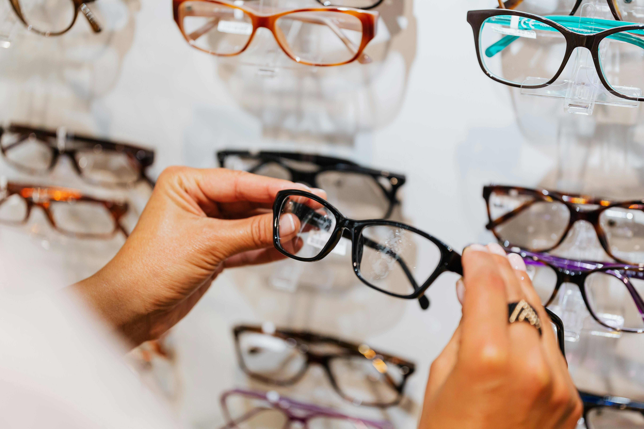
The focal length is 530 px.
Of the eyeglass rim at (355, 233) and the eyeglasses lens at (321, 36), nearest the camera position is the eyeglass rim.
Taking its longest dimension, the brown eyeglass frame at (325, 359) measures about 0.14 meters.
The longest measurement of the black framed eyeglasses at (328, 177) is around 0.14 meters.
When sizing up the eyeglass rim at (355, 233) and the plastic frame glasses at (323, 168), the larger one is the plastic frame glasses.
Looking through the camera, the plastic frame glasses at (323, 168) is about 0.38 meters away.
